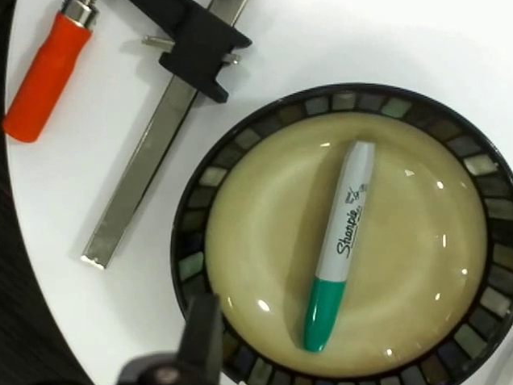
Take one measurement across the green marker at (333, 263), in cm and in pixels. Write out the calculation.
Real span ≈ 12.9 cm
Edge pixels: (313, 352), (362, 141)
Apparent span = √((362 - 313)² + (352 - 141)²) = 217 px
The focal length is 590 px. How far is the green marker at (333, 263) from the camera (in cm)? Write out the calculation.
Distance from the camera = focal length · real span / apparent span = 590 · 12.9 / 217 = 35.1 cm
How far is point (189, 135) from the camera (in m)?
0.36
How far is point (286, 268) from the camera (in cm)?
37.1
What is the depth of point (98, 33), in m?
0.35
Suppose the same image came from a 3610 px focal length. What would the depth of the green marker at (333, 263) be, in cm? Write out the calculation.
Distance from the camera = focal length · real span / apparent span = 3610 · 12.9 / 217 = 214.6 cm
